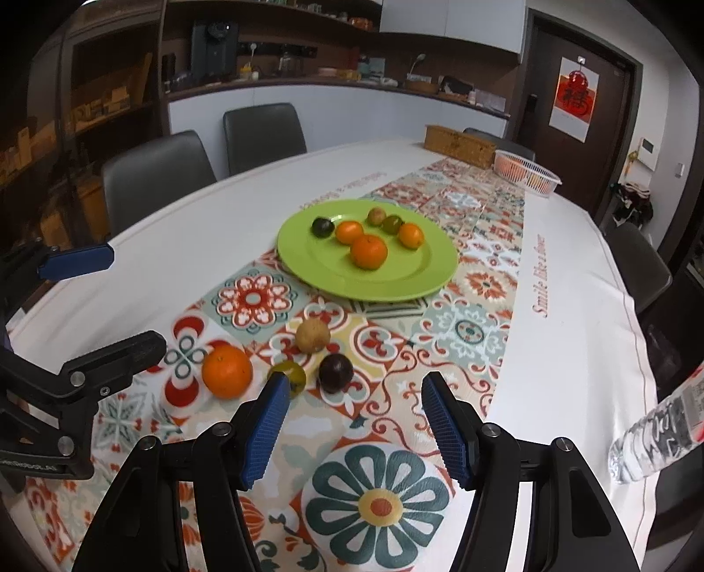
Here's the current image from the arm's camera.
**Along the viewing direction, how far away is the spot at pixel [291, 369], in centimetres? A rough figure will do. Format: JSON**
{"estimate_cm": 18}

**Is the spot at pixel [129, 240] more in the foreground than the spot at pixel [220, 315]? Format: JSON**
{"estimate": false}

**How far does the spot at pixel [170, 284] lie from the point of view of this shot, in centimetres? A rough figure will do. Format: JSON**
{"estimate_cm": 27}

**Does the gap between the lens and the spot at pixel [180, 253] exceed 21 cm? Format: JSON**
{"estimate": true}

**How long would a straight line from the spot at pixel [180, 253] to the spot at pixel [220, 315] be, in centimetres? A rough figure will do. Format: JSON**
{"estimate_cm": 15}

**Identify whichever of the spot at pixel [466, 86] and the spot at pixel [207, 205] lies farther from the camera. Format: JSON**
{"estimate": "spot at pixel [466, 86]"}

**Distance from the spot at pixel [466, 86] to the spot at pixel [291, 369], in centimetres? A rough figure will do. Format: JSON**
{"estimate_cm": 221}

